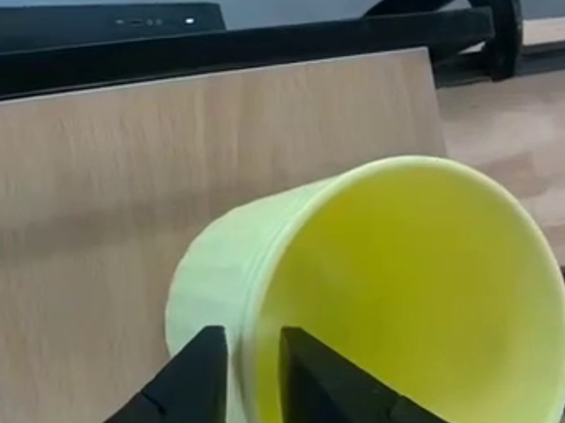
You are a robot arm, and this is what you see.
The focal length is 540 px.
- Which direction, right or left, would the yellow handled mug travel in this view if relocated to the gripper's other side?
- left
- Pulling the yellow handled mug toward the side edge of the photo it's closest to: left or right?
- right
